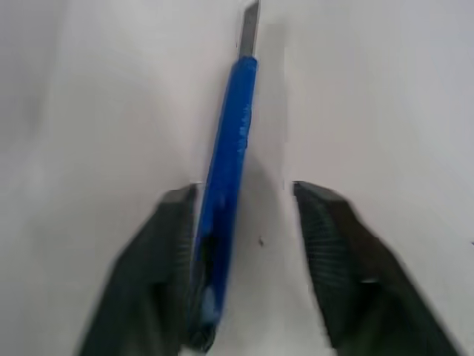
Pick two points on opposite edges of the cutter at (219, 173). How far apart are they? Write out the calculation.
Real span ≈ 1.3 cm
Edge pixels: (208, 172), (241, 177)
Apparent span = √((241 - 208)² + (177 - 172)²) = 33 px
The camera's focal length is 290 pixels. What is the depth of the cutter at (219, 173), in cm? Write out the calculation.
Distance from the camera = focal length × real span / apparent span = 290 × 1.3 / 33 = 11.4 cm
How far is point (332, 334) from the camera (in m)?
0.07
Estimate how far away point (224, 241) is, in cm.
9.6
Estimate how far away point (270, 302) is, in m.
0.10
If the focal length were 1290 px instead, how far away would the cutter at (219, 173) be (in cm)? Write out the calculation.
Distance from the camera = focal length × real span / apparent span = 1290 × 1.3 / 33 = 50.8 cm
